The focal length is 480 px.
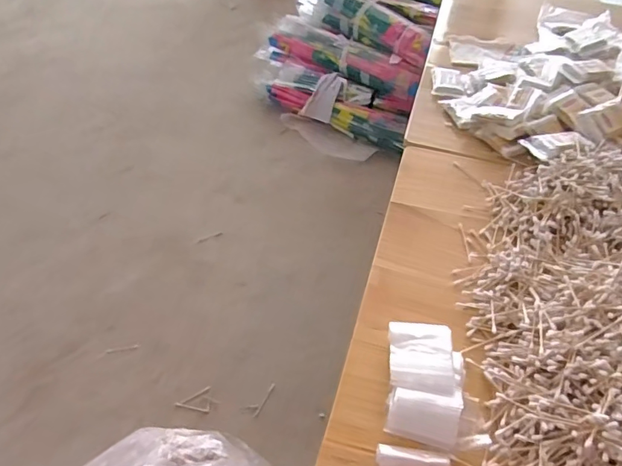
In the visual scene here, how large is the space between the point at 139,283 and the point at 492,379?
3.012ft

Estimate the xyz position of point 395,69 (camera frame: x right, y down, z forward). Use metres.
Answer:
(0.257, -0.497, 1.459)

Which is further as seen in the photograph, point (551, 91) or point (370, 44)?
point (370, 44)

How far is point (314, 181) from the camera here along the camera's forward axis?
1.392m

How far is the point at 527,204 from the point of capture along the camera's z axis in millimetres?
644

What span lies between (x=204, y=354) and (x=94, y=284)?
1.158 ft

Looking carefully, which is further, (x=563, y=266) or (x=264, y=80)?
(x=264, y=80)

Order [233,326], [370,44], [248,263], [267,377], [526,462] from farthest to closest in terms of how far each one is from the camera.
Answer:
[370,44]
[248,263]
[233,326]
[267,377]
[526,462]

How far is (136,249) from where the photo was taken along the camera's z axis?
1.237 m

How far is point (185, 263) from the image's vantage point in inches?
47.72

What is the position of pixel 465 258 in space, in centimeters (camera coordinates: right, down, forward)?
(20.1, 3.4, 61.9)

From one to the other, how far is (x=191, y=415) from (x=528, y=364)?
26.71 inches

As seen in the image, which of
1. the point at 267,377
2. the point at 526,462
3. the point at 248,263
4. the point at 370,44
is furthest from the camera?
the point at 370,44

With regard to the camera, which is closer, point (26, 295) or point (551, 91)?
point (551, 91)

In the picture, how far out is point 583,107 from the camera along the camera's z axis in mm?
720

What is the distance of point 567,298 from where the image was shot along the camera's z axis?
0.524 meters

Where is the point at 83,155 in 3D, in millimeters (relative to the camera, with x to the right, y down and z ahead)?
(-717, -245, 1524)

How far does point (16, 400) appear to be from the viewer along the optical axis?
0.990 meters

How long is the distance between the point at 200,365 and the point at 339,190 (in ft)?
2.048

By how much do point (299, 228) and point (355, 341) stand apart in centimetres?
78.7

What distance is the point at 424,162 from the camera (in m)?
0.740

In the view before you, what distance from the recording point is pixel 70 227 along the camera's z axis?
125.0 centimetres

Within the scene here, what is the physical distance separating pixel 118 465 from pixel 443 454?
22.80 inches
